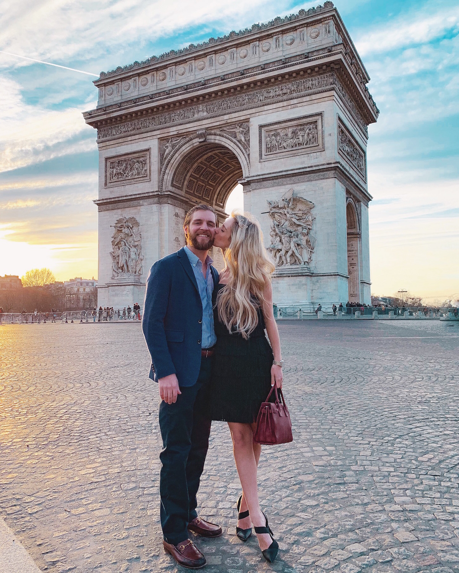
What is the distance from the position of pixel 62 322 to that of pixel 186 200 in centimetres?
1167

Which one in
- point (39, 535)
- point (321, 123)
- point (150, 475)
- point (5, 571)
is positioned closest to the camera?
point (5, 571)

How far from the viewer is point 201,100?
81.8 feet

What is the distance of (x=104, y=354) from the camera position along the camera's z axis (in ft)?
29.0

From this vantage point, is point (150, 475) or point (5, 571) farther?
point (150, 475)

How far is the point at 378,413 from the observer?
407 cm

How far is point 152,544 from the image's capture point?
6.75ft

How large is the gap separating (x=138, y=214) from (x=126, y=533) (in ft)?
82.8

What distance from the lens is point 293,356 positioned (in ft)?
25.7

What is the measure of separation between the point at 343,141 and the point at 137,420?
2197cm

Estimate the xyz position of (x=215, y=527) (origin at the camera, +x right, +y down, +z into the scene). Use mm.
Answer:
(-64, 1111, 2189)

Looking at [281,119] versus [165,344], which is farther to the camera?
[281,119]

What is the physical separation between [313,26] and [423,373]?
2083 centimetres

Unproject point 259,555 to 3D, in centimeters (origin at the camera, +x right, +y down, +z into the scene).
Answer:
(13, 113, 200)

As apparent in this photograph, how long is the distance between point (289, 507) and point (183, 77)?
2666 cm

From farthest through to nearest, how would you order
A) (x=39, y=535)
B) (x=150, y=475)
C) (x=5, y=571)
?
(x=150, y=475), (x=39, y=535), (x=5, y=571)

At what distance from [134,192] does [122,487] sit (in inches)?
993

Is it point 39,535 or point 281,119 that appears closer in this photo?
point 39,535

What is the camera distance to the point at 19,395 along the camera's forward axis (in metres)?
5.04

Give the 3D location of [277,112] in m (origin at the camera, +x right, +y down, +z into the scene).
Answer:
(2.29, -8.37, 22.88)

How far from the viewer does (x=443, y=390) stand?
4941mm

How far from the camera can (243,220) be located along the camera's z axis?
2.30 metres

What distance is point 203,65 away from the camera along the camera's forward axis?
25109 mm
